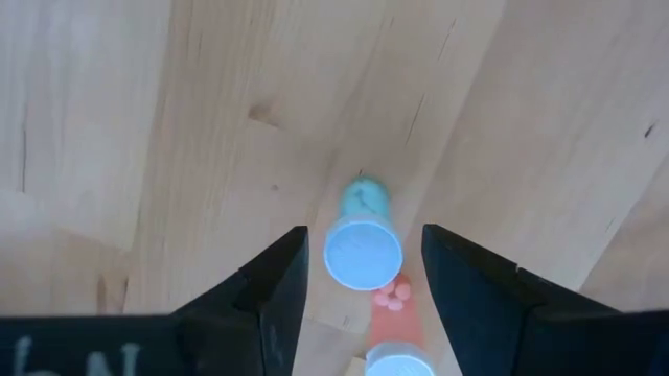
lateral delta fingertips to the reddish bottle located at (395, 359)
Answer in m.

0.013m right

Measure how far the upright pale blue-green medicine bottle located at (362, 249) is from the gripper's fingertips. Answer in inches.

0.1in

